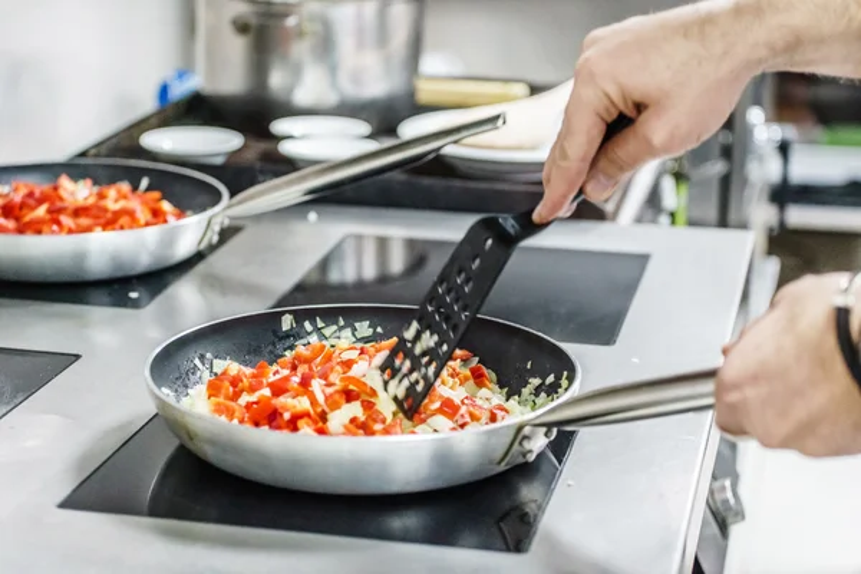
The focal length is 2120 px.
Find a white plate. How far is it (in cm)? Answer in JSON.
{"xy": [478, 155], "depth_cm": 206.2}
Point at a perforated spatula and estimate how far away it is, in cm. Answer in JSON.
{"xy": [458, 300], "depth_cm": 144.6}
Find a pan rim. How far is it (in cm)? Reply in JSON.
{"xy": [342, 436], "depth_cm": 134.0}
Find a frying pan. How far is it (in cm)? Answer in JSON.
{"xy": [395, 451], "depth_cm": 134.6}
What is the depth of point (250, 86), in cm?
231.3
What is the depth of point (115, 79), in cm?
237.3
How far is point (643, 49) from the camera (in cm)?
155.7
